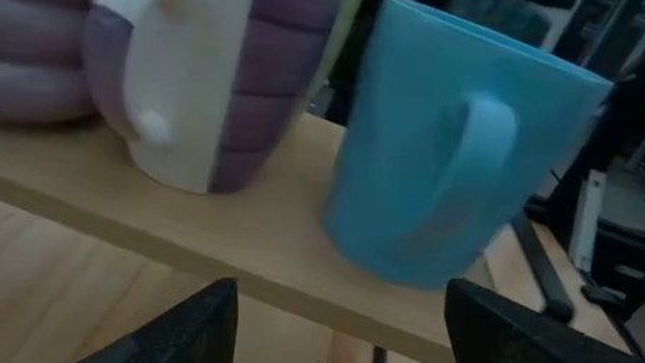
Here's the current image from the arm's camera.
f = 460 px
the blue mug at (460,149) up/down offset (gripper frame): Up: 32 mm
the blue mug at (460,149) lateral side relative to the gripper: Right
the purple mug at (207,64) offset from fingertips along pointing direction: 71 mm
estimated depth of the blue mug at (460,149): 124 mm
lateral and vertical fingertip move to the purple mug at (207,64): Left: 46 mm; up: 54 mm
